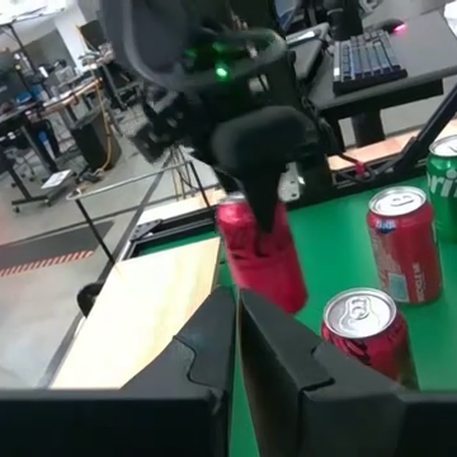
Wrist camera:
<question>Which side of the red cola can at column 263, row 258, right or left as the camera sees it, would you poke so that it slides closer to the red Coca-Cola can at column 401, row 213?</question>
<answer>left</answer>
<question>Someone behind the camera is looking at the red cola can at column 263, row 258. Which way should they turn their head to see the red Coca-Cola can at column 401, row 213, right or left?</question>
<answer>right</answer>
